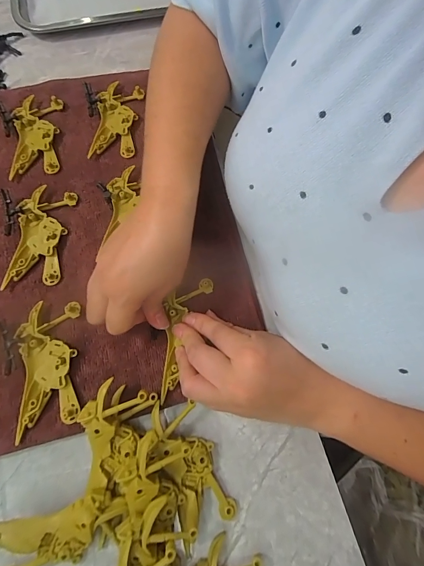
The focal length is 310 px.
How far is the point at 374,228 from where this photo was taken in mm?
178

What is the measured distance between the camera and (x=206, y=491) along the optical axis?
0.937 ft

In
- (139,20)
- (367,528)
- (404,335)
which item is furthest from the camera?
(367,528)

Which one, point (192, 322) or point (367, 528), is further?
point (367, 528)

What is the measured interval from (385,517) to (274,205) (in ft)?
2.633

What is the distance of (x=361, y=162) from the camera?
0.553 feet

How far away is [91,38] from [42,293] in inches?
13.74

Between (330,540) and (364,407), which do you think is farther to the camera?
(330,540)

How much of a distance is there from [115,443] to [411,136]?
0.292 meters

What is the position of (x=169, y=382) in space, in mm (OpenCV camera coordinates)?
(-37, 80, 288)

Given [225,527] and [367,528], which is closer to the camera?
[225,527]

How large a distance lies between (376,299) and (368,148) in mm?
89

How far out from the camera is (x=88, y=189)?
1.070 ft

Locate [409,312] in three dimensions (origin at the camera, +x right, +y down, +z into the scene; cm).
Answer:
(11.2, 1.4, 17.9)

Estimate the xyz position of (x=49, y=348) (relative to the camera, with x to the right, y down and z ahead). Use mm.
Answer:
(-142, 52, 287)

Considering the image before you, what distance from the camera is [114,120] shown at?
13.28 inches

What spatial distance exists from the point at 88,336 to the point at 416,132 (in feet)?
0.953

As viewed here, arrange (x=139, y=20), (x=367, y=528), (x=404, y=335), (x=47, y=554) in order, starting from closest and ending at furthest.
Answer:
(x=404, y=335) → (x=47, y=554) → (x=139, y=20) → (x=367, y=528)

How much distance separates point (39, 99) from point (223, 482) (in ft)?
1.453

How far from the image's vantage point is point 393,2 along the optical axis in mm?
134

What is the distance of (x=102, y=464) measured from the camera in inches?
10.61

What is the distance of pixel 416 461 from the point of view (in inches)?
10.15

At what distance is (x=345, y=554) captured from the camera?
0.903 ft
